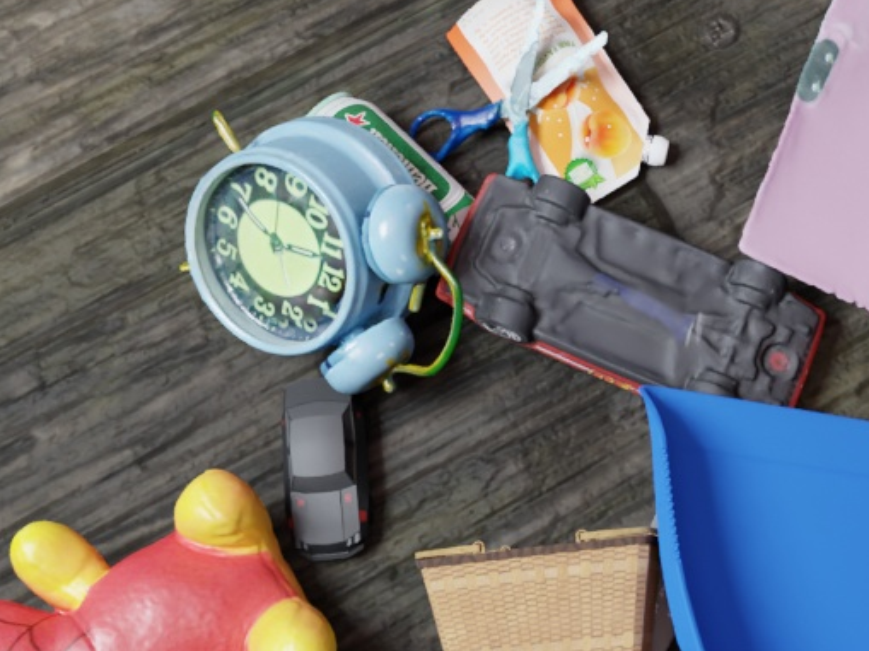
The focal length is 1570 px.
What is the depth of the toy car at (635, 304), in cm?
78.4
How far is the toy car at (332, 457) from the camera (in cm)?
78.0
